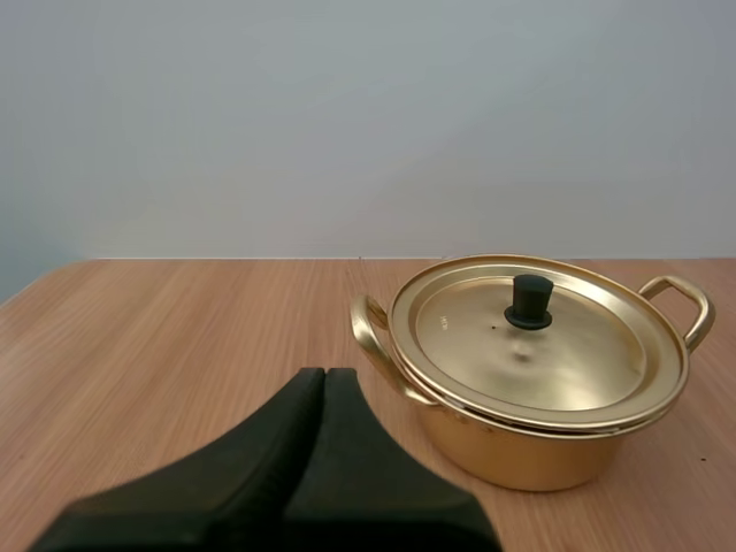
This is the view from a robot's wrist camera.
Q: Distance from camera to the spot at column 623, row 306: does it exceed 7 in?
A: Yep
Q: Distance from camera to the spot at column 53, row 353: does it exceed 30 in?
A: Nope
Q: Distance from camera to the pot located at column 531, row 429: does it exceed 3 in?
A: Yep
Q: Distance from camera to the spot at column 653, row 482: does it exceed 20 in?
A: Nope
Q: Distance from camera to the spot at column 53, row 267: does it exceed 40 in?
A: Nope
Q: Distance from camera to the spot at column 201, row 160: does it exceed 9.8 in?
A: Yep
